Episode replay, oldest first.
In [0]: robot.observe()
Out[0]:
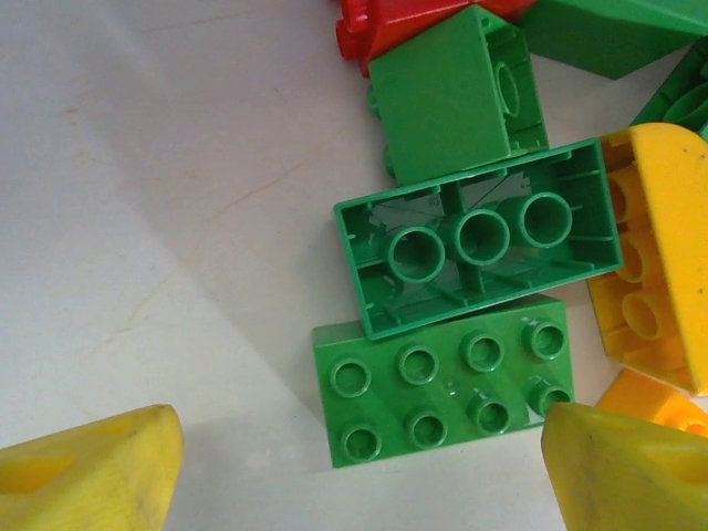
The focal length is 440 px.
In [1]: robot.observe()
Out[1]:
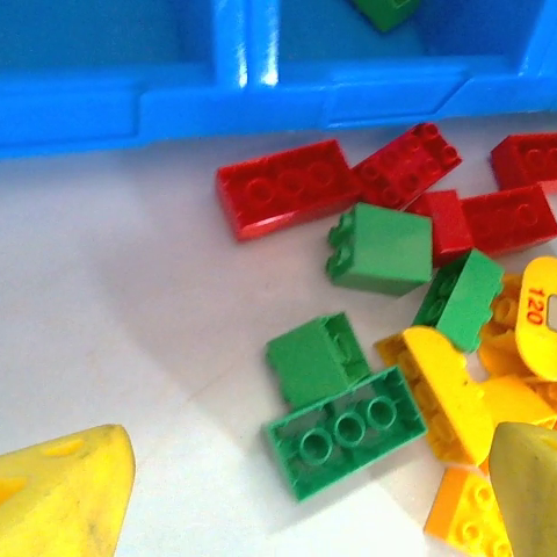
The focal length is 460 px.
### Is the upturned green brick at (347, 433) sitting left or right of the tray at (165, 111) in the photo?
right

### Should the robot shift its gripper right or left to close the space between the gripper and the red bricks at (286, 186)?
left

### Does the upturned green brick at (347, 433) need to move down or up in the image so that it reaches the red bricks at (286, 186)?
up

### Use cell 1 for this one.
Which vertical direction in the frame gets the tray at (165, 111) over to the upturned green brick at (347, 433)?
down

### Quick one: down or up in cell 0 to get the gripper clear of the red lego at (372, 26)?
down

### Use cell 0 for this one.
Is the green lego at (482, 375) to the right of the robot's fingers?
yes

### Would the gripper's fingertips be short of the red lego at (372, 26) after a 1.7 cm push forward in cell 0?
yes

